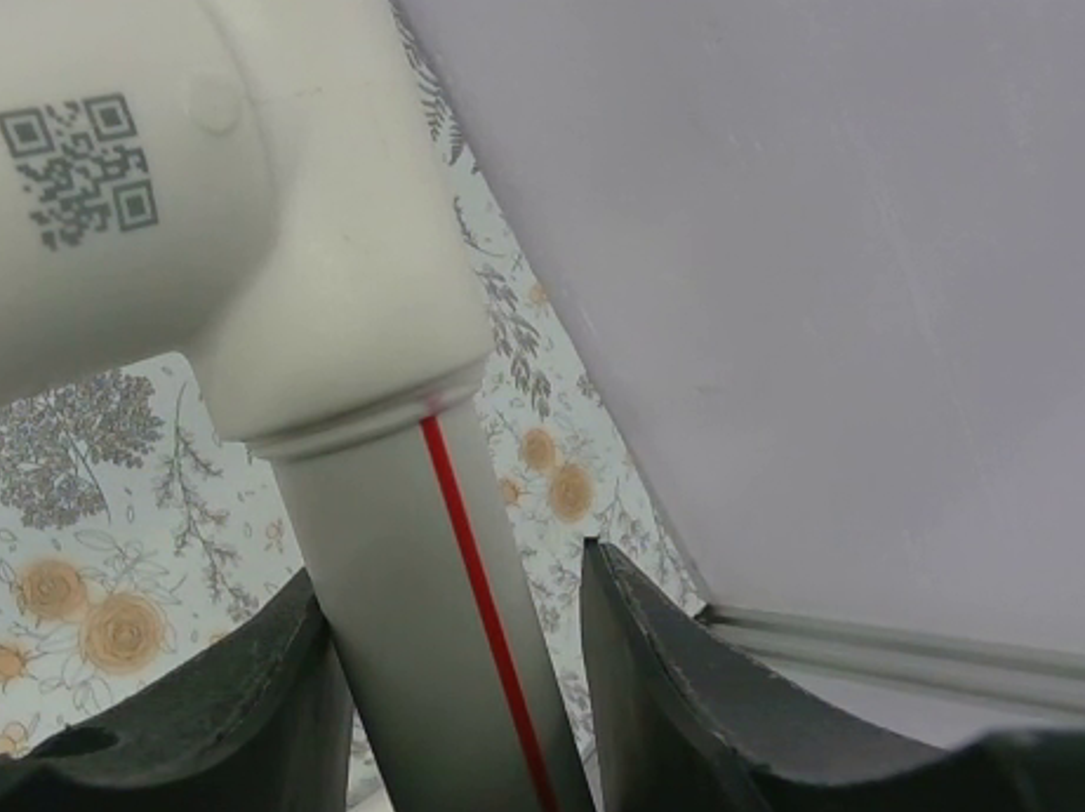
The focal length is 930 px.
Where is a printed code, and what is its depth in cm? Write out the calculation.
Location: (78, 158)
Endpoints: (62, 103), (97, 232)
Apparent span = √((97 - 62)² + (232 - 103)²) = 134 px
True span ≈ 1.1 cm
Distance from the camera = focal length × true span / apparent span = 930 × 1.1 / 134 = 7.6 cm
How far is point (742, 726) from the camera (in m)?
0.078
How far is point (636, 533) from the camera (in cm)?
67.5
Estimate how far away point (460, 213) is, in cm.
58.4
